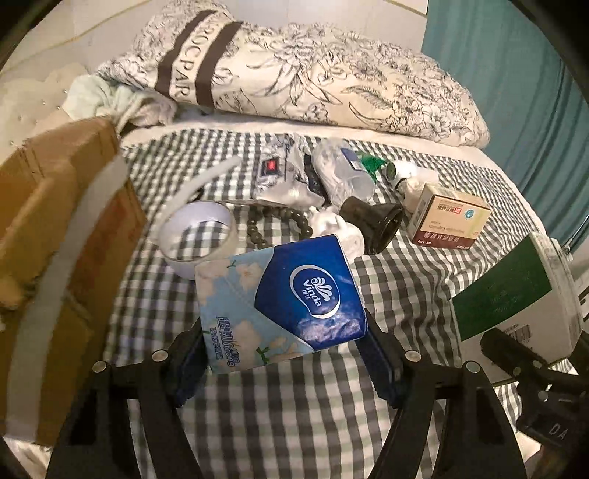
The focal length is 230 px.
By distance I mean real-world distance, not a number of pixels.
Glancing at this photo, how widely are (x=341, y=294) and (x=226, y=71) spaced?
45.4 centimetres

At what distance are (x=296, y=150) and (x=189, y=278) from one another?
0.572 feet

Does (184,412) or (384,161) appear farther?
(384,161)

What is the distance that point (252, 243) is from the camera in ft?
0.77

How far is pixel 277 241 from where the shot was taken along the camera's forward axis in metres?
0.24

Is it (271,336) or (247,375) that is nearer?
(271,336)

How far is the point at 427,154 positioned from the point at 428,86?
279 millimetres

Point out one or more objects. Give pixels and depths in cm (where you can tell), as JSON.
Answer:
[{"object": "blue Vinda tissue pack", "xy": [284, 295], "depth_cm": 9.4}, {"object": "brown cardboard box", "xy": [59, 234]}, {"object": "tape roll", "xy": [199, 236], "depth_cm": 23.3}, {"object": "floral pillow", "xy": [313, 81], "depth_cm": 36.2}, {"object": "bead bracelet", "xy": [280, 225]}, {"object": "crushed bottle", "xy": [342, 173], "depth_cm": 24.8}]

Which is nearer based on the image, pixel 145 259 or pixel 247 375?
pixel 247 375

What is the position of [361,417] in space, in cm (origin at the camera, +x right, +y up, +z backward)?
(5.7, -12.4, -13.1)

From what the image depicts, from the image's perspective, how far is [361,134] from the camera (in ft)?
1.44

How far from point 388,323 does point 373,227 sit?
0.09 meters

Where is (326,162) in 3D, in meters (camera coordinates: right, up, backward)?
(0.051, 0.113, -0.268)

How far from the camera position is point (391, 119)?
418 mm

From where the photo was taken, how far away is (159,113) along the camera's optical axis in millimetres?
421

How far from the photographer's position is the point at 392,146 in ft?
1.38

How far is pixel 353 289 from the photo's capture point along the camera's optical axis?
0.10 m

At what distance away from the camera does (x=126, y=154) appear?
28.0 cm
